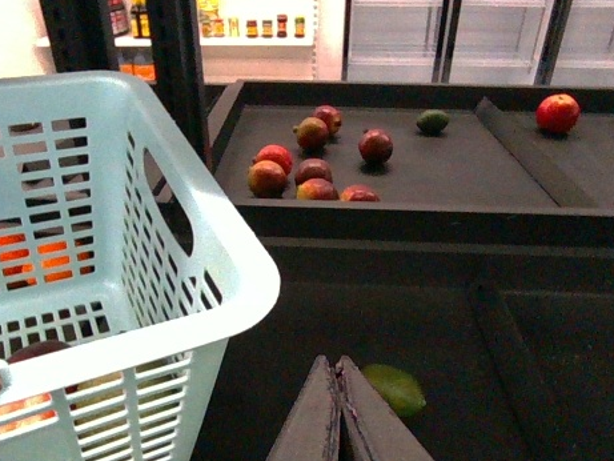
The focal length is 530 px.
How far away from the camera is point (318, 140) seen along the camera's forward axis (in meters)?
1.237

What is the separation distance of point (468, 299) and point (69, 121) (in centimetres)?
61.2

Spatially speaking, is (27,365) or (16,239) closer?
(27,365)

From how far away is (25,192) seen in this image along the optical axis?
15.92 inches

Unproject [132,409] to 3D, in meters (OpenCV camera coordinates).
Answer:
(-0.080, 0.083, 0.237)

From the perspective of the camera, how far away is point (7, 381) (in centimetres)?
17.7

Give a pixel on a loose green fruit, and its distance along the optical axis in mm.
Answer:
(396,389), 586 mm

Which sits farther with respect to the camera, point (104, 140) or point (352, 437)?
point (104, 140)

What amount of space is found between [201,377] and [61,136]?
24.4cm

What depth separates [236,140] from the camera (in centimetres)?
131.3

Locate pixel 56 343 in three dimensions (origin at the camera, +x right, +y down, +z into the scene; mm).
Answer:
(-201, 90, 411)

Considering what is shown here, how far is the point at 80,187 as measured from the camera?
16.72 inches

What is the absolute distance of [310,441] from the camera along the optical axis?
0.074m

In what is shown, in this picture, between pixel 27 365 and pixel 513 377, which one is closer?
pixel 27 365

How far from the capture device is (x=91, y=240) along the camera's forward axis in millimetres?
463

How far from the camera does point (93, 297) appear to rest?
1.538 ft

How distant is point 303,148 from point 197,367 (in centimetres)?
105.1

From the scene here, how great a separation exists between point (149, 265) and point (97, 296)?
133 mm
